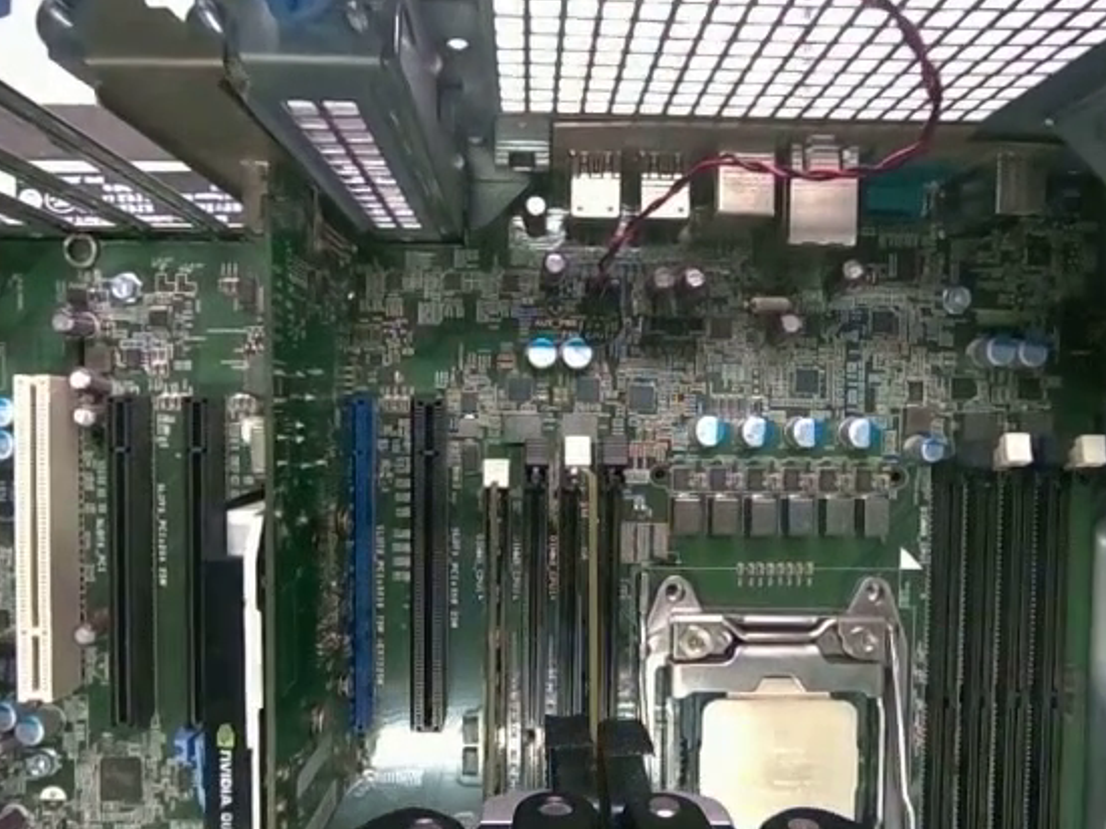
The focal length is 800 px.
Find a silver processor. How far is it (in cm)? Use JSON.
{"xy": [769, 759], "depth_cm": 21.6}
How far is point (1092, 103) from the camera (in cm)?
16.2
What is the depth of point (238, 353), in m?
0.218
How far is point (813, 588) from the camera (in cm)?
22.2
